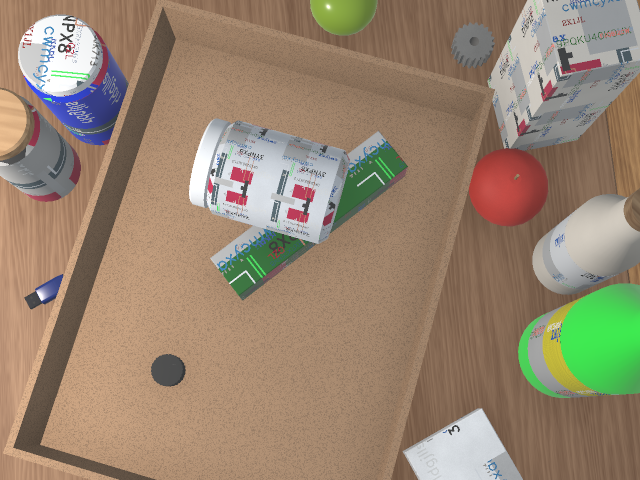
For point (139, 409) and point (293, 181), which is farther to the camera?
point (139, 409)

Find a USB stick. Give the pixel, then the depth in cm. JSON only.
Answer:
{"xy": [44, 292], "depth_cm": 83.2}

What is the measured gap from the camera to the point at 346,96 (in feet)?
2.86

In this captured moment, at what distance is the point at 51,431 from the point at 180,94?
0.32 metres

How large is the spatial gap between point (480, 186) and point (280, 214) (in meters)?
0.18

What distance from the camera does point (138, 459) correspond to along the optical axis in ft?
2.67

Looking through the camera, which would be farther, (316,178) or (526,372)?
(526,372)

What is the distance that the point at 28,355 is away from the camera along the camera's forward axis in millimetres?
832

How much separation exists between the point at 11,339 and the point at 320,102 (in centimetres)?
35.1

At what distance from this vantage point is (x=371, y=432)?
816 millimetres

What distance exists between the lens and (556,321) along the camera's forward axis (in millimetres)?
710

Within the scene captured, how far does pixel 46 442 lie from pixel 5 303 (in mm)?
129

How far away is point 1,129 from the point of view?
2.338ft

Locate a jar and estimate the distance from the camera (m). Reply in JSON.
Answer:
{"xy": [269, 179], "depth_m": 0.737}

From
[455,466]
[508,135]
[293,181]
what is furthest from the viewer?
[508,135]

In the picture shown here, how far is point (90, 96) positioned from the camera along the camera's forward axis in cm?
74.8

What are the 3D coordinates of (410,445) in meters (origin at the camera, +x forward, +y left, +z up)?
(0.816, -0.079, -0.178)

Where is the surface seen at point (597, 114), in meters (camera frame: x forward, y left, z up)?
(0.788, -0.233, 0.105)

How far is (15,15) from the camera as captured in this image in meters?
0.89
